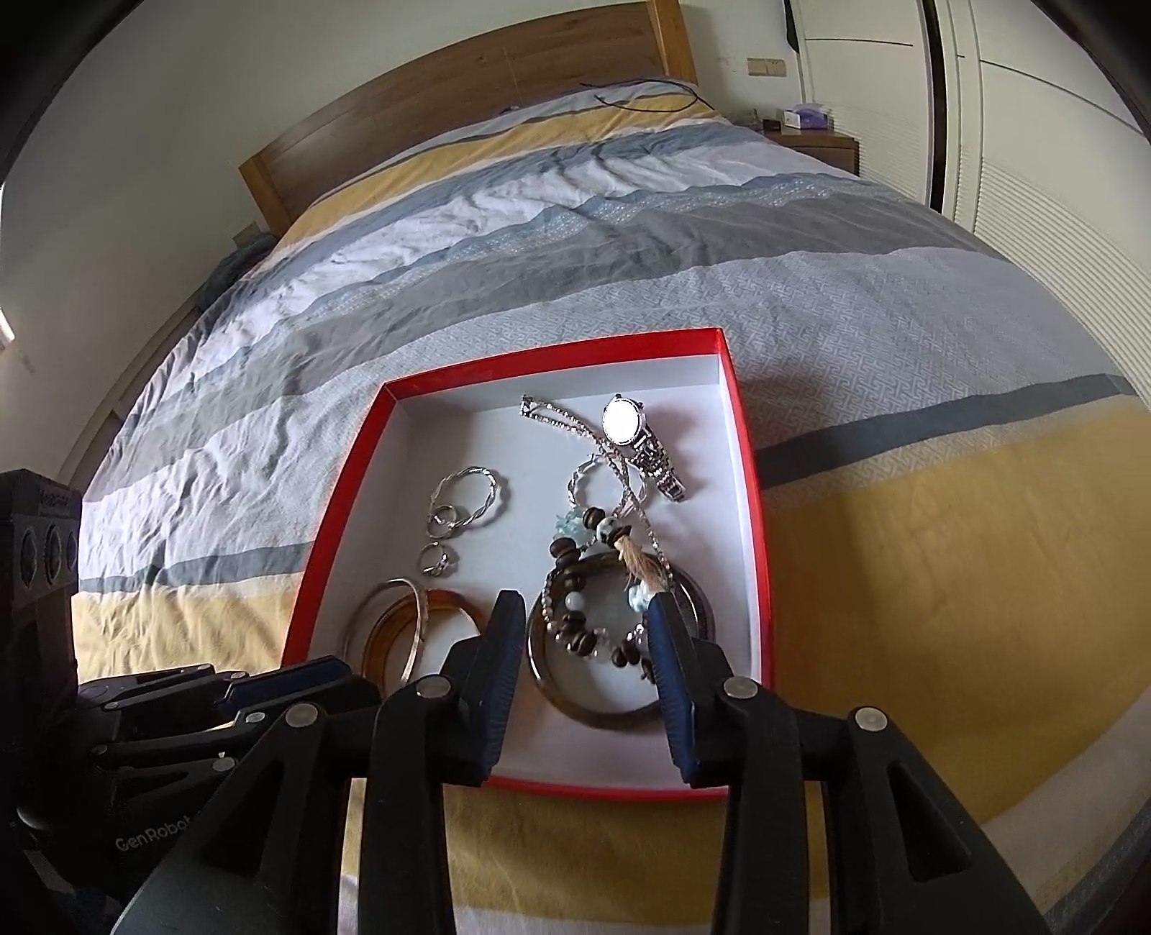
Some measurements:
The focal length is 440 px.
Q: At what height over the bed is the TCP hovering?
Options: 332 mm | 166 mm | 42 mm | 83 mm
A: 42 mm
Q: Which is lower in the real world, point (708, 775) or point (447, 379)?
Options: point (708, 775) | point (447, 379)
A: point (447, 379)
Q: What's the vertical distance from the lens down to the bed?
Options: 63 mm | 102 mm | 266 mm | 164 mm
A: 164 mm
